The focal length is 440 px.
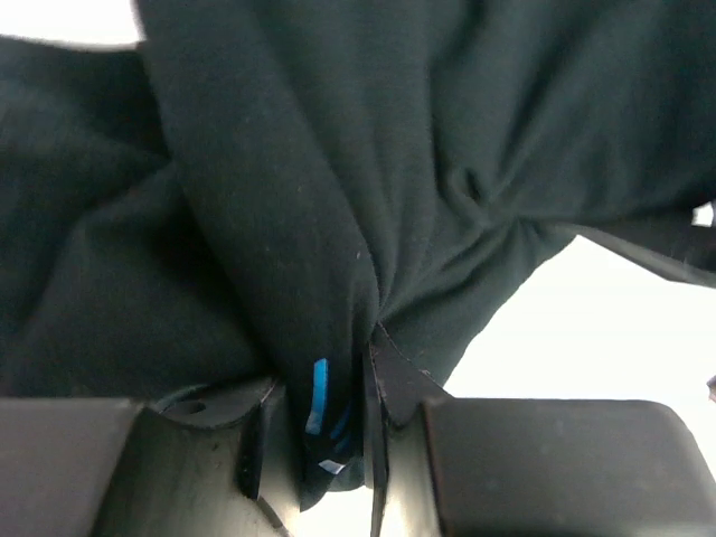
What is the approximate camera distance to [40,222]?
4.59 inches

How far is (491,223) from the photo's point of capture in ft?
0.62

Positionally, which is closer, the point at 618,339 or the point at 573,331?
the point at 573,331

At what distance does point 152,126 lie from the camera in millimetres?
122

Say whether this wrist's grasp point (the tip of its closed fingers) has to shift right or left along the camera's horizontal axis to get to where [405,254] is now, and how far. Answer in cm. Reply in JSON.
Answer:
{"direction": "right", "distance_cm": 2.3}

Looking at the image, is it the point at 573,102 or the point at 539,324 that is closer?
the point at 573,102

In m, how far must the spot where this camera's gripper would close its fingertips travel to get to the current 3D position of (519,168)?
0.10

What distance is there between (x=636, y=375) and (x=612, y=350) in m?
0.07

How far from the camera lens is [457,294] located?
0.19m

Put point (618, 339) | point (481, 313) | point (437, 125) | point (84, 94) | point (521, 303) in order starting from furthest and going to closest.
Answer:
point (618, 339) > point (521, 303) > point (481, 313) > point (437, 125) > point (84, 94)

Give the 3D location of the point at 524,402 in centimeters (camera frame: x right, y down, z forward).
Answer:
(1.3, 1.0, 3.4)

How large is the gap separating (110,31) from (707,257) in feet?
0.72

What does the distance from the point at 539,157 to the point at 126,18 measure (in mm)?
162

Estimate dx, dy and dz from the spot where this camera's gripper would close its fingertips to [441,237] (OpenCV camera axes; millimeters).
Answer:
(40, -32, 23)

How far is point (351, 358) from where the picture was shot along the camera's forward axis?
0.11m

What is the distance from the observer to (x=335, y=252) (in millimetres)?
108

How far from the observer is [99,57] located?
0.404ft

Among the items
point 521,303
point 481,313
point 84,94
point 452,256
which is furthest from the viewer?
point 521,303

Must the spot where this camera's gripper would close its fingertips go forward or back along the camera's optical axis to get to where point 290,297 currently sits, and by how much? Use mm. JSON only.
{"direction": "back", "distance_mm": 47}

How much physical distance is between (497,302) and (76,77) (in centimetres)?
18.8

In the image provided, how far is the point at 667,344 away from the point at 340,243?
0.47 metres

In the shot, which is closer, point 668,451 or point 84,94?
point 668,451

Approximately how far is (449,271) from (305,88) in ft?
0.33

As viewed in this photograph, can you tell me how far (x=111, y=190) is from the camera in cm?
11.9

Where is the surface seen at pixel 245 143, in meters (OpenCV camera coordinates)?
(-0.025, -0.031, 0.102)

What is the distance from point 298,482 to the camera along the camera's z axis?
0.10m

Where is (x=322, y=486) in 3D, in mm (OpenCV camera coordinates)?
(-8, 57, 118)
